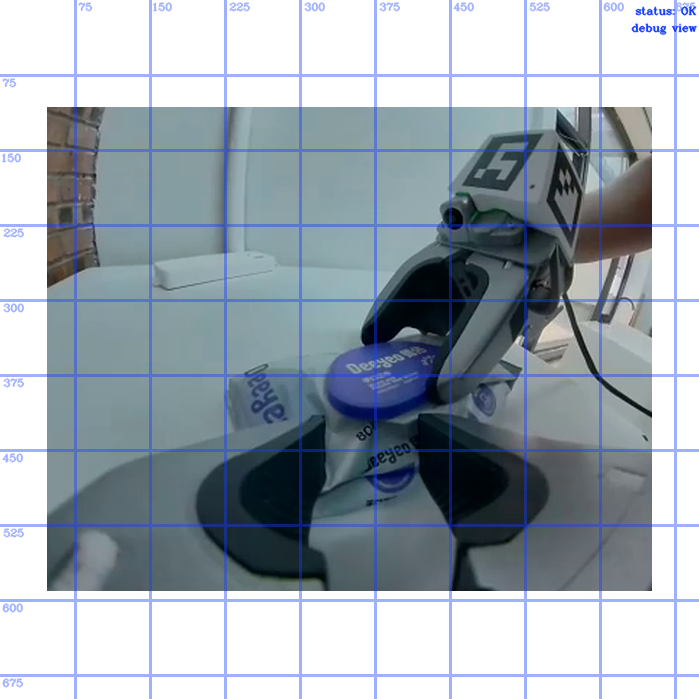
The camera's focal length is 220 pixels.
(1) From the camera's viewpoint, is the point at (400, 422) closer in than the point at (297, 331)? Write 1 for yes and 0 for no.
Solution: 1
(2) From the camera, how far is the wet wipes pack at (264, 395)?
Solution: ~11.9 centimetres
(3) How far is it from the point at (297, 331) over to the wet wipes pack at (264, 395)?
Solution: ~13.5 centimetres
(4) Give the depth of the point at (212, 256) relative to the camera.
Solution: ~37.8 centimetres
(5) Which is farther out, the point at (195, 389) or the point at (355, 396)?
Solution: the point at (195, 389)
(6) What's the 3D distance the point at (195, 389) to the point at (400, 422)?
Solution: ~14.7 centimetres
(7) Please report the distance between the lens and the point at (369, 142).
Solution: ~36.6 centimetres
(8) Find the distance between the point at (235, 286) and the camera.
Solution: ~33.4 centimetres
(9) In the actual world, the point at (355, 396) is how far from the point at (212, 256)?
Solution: ~43.8 centimetres
